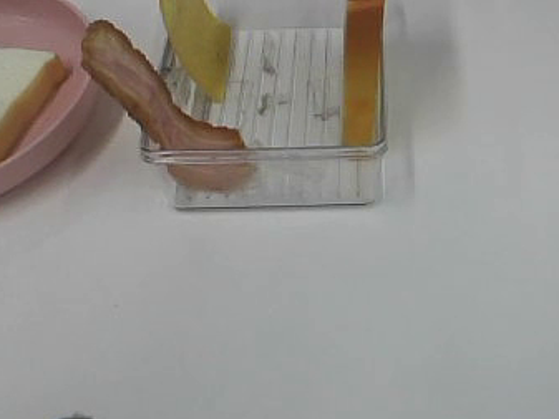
**Question:** What's the camera's distance to the spot at x=60, y=216? Answer in a sentence.
**Answer:** The distance between the camera and the spot at x=60, y=216 comes out to 49.4 cm.

**Question:** What's the z-distance of the spot at x=556, y=312 from the camera? Answer in a sentence.
**Answer:** The spot at x=556, y=312 sits 40.7 cm from the camera.

**Question:** At what distance from the camera does the spot at x=130, y=143 appear? Answer in a sentence.
**Answer:** The spot at x=130, y=143 sits 53.1 cm from the camera.

**Question:** Please tell me the depth of the spot at x=171, y=171 as seen from the camera. Answer in a sentence.
**Answer:** Along the camera's viewing axis, the spot at x=171, y=171 is 46.5 cm out.

